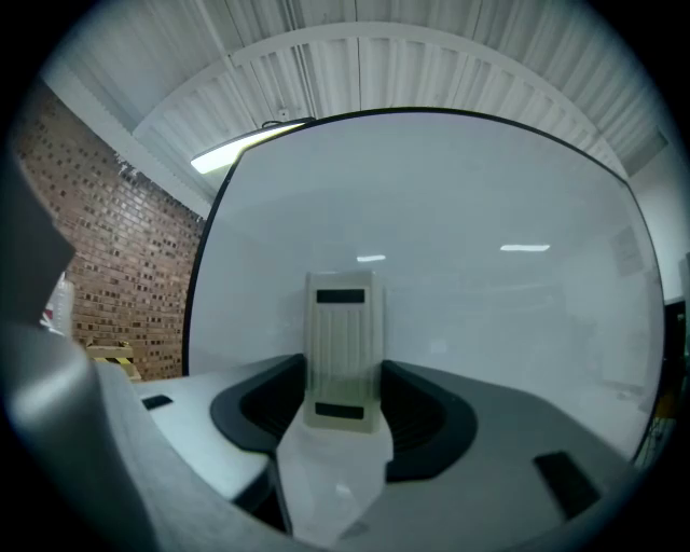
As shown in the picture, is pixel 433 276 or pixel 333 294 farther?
pixel 433 276

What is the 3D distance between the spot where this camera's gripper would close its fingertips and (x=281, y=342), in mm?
69

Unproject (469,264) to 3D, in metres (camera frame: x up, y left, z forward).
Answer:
(0.007, -0.116, 0.127)

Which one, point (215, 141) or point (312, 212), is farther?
point (215, 141)

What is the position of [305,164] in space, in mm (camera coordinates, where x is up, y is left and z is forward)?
(156, 53, 207)

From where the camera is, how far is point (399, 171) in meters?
0.170

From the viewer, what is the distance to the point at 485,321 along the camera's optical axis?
11.1 centimetres

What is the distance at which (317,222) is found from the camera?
0.174 metres

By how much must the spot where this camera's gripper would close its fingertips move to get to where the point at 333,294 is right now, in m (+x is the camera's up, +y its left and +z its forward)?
(0.039, -0.002, -0.007)

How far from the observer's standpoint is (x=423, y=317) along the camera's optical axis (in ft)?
0.411

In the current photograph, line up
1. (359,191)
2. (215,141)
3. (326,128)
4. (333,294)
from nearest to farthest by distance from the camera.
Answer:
(333,294) → (359,191) → (326,128) → (215,141)

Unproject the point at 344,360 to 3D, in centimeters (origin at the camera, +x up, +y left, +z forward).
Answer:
(-5.4, -0.1, 9.3)

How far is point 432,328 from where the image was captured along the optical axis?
12.0 cm

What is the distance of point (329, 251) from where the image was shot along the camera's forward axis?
0.161m

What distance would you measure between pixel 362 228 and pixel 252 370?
0.480ft

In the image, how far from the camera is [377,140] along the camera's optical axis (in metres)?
0.192

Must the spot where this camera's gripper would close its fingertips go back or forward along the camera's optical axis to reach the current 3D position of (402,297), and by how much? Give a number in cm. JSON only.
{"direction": "forward", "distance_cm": 2.8}

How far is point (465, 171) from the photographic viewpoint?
0.151m

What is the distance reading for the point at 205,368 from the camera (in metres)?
0.160

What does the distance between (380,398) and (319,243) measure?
144mm

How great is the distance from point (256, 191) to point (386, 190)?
189mm

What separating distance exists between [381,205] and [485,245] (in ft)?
0.373

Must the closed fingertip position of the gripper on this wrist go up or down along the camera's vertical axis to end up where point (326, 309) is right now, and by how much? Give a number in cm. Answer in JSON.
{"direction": "up", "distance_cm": 3.0}

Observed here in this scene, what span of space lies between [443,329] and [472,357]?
40 millimetres

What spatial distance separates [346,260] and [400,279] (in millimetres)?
53

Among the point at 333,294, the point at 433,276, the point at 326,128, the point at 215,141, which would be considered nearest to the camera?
the point at 333,294

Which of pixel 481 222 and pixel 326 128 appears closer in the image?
pixel 481 222
